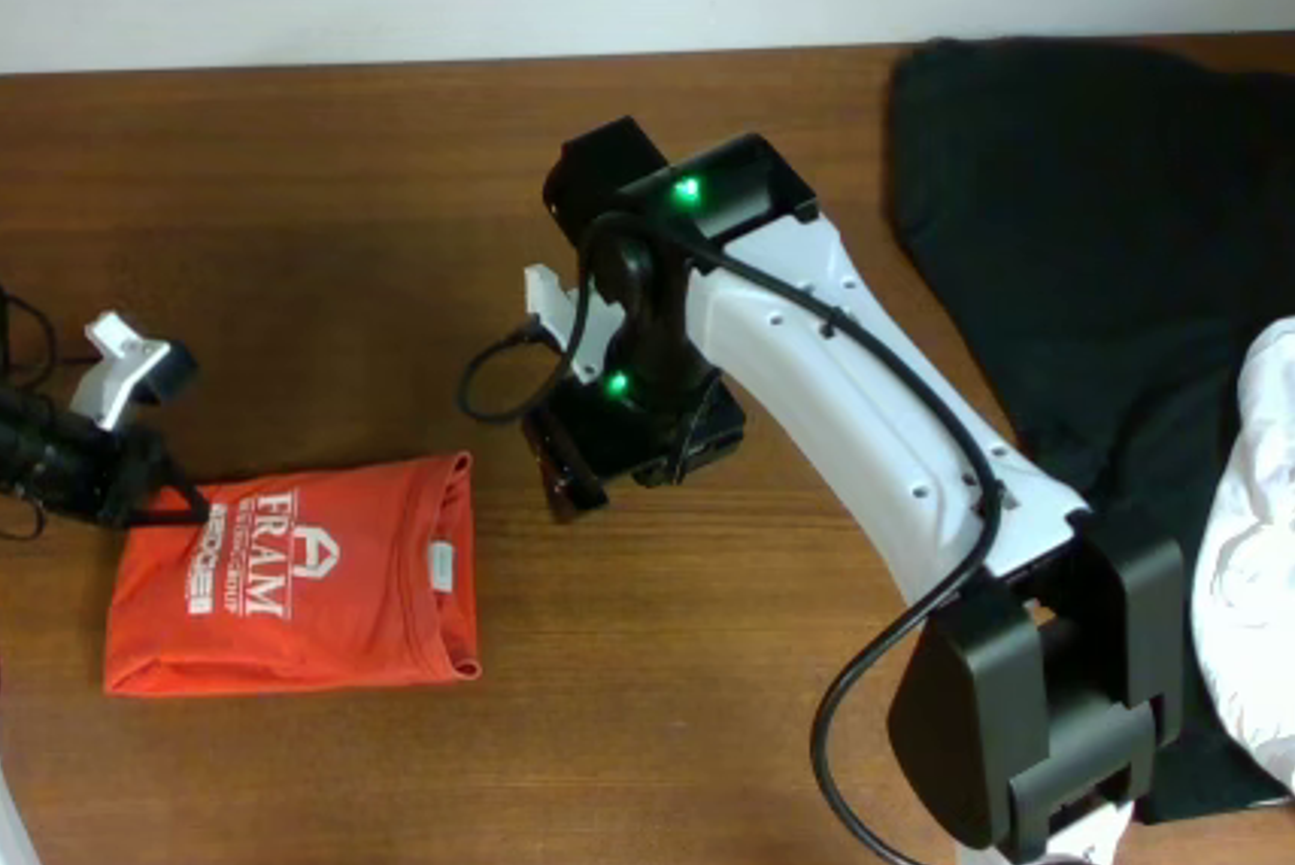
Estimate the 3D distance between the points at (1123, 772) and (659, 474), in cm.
28.9
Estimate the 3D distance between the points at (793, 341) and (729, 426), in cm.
20.8
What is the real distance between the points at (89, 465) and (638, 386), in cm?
36.2
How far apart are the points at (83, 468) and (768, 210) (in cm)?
47.2
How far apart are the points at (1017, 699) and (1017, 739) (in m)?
0.019
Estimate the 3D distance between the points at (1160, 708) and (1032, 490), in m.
0.102
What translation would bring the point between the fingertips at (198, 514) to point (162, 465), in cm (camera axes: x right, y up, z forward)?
-1.4, 3.3, -4.4
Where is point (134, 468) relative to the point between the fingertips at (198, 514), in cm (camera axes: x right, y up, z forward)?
-2.6, 3.1, -6.6
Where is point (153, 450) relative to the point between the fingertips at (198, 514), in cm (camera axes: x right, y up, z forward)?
-1.0, 4.2, -8.4
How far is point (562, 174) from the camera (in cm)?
70.0
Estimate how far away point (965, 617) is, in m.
0.475
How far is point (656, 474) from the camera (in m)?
0.748
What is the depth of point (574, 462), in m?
0.748
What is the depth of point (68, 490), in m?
0.857
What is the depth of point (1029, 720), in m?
0.490
